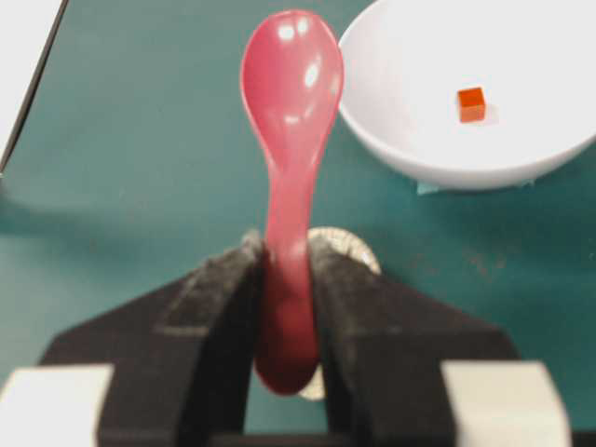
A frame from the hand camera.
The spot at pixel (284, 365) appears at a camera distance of 0.15 meters.
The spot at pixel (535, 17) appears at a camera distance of 0.35 meters.
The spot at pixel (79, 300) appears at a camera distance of 0.37 meters.
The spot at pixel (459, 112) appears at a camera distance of 0.36 meters.
